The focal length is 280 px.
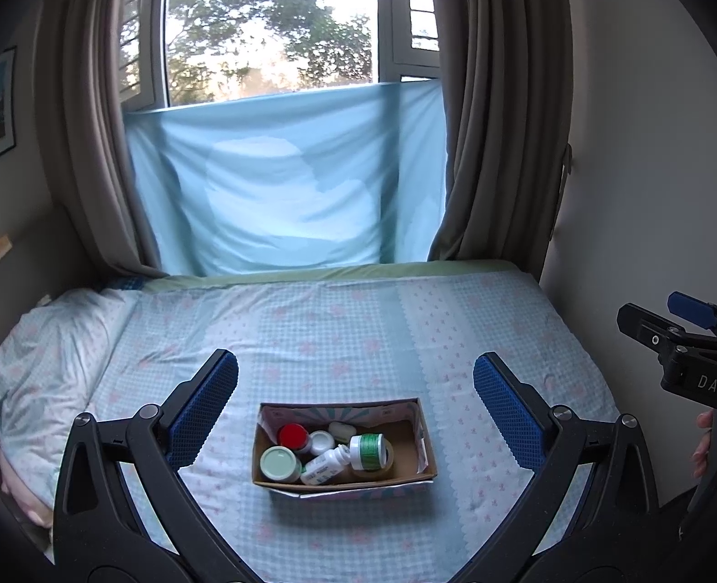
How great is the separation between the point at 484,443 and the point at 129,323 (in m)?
1.15

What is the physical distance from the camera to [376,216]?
112.8 centimetres

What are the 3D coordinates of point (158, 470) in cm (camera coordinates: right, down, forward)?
(-5.0, 4.7, 4.6)

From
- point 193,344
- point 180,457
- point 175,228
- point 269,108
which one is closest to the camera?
point 180,457

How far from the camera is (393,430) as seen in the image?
54.5cm

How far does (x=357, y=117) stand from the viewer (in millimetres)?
852

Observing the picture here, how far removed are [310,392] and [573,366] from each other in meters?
0.72

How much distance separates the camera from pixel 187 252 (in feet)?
3.77

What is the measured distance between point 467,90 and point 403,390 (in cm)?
85.6

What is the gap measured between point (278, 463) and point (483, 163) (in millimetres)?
960

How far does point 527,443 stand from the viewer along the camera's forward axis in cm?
7.0

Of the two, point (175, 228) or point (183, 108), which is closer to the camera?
point (183, 108)

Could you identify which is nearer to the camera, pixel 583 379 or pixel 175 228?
pixel 583 379

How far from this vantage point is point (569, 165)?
0.71 meters

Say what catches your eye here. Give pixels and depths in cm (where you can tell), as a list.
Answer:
- pale green lid (278, 463): 41.9 cm
- small cardboard box (425, 454): 43.2 cm
- pillow (47, 353)
- green-labelled bottle (369, 449): 43.5 cm
- bed (338, 322): 79.3 cm
- blue cloth (289, 176): 97.4 cm

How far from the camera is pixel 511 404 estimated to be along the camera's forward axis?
8.3cm

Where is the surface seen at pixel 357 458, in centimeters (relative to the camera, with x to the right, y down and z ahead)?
(-0.1, 29.4, 43.1)

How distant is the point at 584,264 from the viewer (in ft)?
2.49
